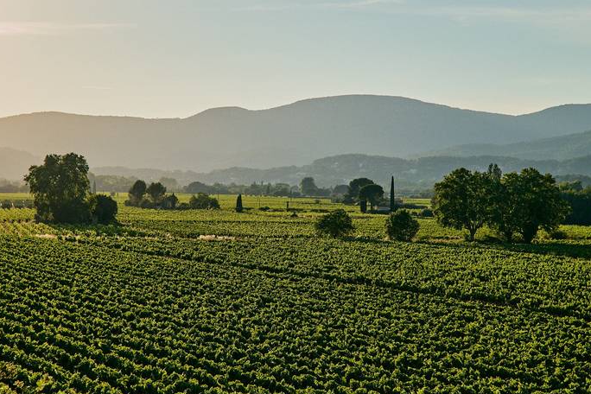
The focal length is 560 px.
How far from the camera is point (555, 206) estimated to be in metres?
77.3

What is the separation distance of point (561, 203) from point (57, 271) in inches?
2538

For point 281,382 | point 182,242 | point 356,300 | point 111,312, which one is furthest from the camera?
point 182,242

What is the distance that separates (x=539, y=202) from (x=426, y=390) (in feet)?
197

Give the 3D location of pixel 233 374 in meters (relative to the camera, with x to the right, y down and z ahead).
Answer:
(-2.71, 7.75, 24.49)

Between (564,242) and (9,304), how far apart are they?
71.8 m

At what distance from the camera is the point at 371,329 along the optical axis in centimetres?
3236

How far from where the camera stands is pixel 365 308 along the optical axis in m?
38.1

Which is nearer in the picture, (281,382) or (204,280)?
(281,382)

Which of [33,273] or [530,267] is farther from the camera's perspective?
[530,267]

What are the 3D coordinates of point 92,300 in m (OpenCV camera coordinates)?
(-13.35, 6.78, 36.11)

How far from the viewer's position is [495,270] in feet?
177

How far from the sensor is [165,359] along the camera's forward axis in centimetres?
2510

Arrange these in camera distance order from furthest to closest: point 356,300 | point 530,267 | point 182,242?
point 182,242
point 530,267
point 356,300

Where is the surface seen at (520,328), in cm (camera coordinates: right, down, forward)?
(1332, 784, 3462)

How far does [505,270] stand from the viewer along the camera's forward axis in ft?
175

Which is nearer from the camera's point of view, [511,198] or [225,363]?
[225,363]

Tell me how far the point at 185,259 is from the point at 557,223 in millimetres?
52359

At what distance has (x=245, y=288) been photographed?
140 ft

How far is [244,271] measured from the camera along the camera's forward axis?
51.0 metres

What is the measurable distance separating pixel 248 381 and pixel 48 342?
1057cm

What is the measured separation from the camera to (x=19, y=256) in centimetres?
5238

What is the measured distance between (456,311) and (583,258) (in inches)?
1200
